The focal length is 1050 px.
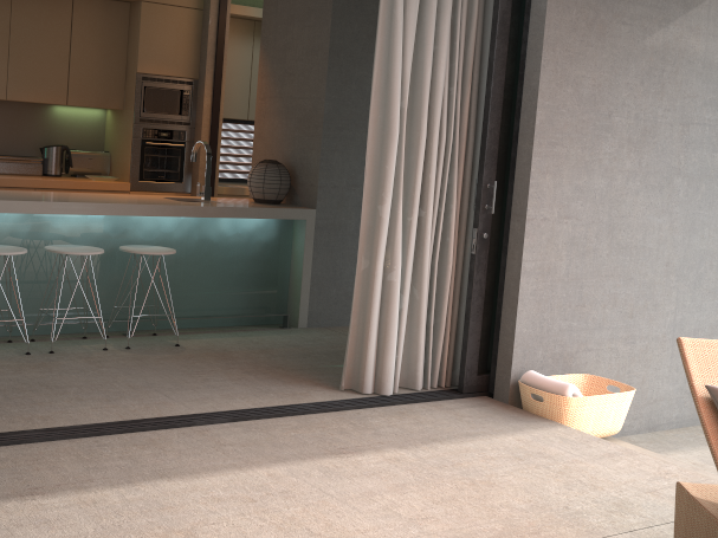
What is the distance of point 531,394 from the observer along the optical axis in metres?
6.09

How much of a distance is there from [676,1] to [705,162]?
42.9 inches

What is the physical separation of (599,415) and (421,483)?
1746mm

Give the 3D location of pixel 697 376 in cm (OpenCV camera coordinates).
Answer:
(127, 40, 399)

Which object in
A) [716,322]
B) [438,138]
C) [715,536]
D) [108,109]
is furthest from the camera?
[108,109]

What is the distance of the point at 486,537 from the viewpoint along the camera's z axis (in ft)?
13.4

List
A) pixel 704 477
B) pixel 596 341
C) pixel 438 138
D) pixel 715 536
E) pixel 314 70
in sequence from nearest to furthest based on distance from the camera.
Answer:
pixel 715 536, pixel 704 477, pixel 438 138, pixel 596 341, pixel 314 70

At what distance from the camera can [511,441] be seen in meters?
5.43

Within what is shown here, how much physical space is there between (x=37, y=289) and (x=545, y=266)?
3.26 meters

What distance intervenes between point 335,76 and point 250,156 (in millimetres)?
3058

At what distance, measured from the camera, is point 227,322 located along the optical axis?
25.2 feet

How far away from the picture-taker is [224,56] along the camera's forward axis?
9267 millimetres

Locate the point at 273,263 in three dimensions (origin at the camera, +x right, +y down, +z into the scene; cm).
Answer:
(-64, -5, 784)

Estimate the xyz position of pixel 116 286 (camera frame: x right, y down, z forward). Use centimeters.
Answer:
(-166, 12, 712)

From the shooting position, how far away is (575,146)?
620 centimetres

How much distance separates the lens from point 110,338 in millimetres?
6927

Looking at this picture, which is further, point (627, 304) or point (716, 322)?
point (716, 322)

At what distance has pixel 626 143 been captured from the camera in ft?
21.2

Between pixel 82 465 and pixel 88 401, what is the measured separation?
3.13 ft

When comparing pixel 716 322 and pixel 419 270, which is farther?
pixel 716 322

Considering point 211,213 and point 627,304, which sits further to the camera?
point 211,213

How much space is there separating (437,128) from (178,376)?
2.08m

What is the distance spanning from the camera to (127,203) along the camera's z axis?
6.89 metres
